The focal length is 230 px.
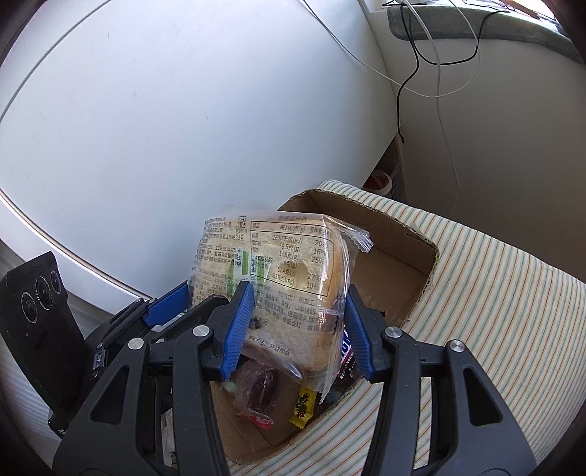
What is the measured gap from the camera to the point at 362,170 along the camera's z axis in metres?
0.445

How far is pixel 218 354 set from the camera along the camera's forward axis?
0.224 feet

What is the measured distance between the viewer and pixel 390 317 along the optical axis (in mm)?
188

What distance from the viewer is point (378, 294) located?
20.6 centimetres

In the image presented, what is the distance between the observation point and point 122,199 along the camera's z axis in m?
0.178

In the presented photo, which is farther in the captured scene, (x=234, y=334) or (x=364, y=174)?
(x=364, y=174)

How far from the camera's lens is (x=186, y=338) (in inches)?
2.77

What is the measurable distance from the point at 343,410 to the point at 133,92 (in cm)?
36.2

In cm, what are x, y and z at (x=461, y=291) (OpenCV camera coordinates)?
(15.9, 5.7, 16.6)

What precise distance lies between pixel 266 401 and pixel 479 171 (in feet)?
1.941

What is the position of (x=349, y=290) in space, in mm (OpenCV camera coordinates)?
(27, 29, 106)

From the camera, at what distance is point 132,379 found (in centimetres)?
4.6

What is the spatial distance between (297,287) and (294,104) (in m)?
0.268

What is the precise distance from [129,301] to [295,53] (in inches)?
15.27

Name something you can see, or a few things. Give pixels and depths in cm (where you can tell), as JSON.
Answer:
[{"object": "striped cloth", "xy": [494, 293]}, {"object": "open cardboard box", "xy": [399, 264], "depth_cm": 21.1}]

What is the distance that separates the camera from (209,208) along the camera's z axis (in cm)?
25.4

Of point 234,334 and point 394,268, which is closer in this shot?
point 234,334

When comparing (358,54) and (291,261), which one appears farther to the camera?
(358,54)
